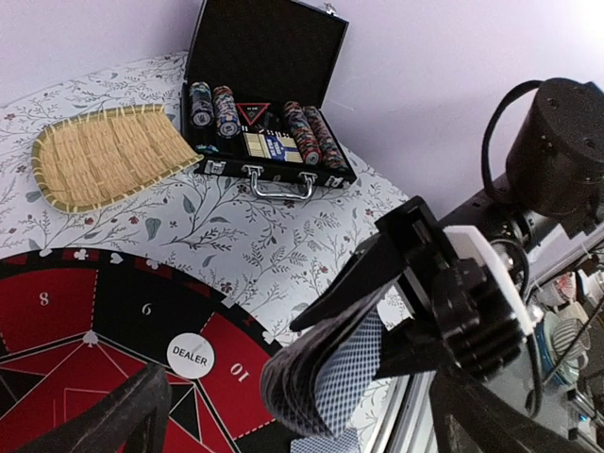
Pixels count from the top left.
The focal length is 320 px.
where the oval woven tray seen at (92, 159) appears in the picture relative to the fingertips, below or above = above
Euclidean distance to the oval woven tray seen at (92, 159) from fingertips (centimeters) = 40
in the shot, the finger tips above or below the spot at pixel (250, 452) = above
